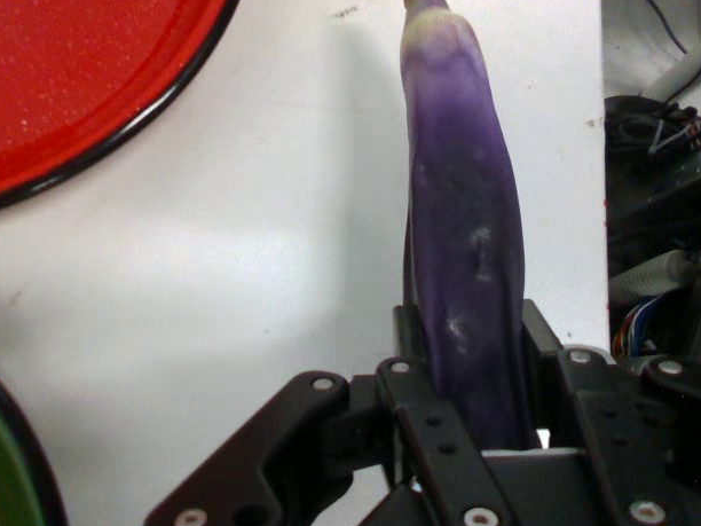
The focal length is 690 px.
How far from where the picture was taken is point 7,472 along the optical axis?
196 mm

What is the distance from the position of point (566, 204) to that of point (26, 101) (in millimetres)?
197

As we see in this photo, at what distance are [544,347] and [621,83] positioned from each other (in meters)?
0.843

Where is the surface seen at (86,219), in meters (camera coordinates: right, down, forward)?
(-0.091, -0.015, 0.241)

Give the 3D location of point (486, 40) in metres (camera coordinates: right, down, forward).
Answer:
(0.053, -0.087, 0.271)

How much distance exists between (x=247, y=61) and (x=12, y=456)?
15.4cm

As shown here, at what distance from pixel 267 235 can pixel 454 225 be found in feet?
0.299

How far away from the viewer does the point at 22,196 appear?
0.715 feet

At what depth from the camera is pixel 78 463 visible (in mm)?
227

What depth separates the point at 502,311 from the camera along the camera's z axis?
16.8cm

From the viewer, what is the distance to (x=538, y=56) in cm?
27.3

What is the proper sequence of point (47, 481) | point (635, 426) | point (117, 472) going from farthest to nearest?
1. point (117, 472)
2. point (47, 481)
3. point (635, 426)

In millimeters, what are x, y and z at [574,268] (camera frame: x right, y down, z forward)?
(84, 2, 259)

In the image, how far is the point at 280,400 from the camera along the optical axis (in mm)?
140

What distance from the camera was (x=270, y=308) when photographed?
0.795ft

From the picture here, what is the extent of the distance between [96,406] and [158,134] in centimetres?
9.6

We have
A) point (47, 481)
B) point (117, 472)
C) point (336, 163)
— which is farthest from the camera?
point (336, 163)

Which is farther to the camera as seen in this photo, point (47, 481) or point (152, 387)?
point (152, 387)

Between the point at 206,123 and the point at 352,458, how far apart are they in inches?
5.89

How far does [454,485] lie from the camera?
101 millimetres

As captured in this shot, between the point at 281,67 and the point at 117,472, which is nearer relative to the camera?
the point at 117,472

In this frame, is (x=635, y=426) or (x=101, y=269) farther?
(x=101, y=269)

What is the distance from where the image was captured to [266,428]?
5.08 inches
